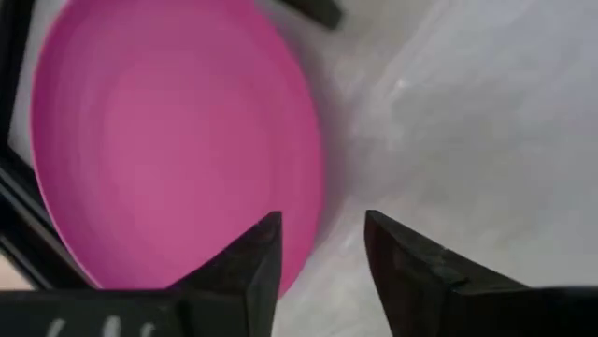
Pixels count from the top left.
<question>So how far away from us is the surface at <39, 212> in this picture? Roughly is fine.</question>
<answer>Approximately 0.25m.</answer>
<question>So how far away from us is the magenta plate at pixel <160, 140> in this picture? Roughly is fine.</question>
<answer>Approximately 0.19m.</answer>
<question>So how far away from us is the surface at <469, 148> in this picture? Roughly is fine.</question>
<answer>Approximately 0.14m.</answer>
<question>So how far away from us is the surface at <542, 42> in this picture? Roughly is fine.</question>
<answer>Approximately 0.12m.</answer>
<question>So how far away from us is the surface at <7, 139> in this picture? Roughly is fine.</question>
<answer>Approximately 0.26m.</answer>
